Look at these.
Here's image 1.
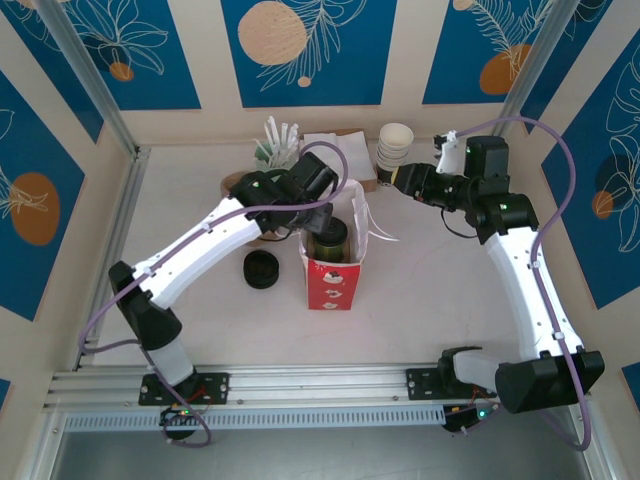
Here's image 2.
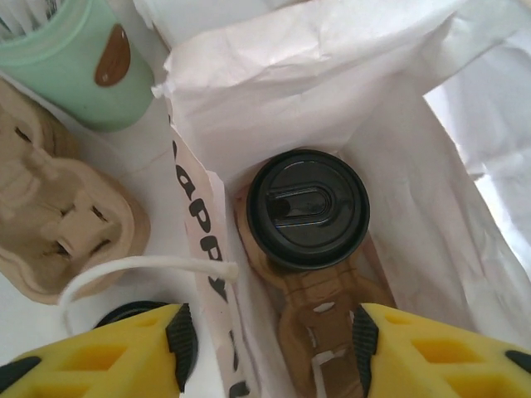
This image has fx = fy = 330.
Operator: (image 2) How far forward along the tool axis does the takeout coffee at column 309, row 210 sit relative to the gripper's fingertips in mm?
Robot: 129 mm
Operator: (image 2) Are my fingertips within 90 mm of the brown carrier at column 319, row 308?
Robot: no
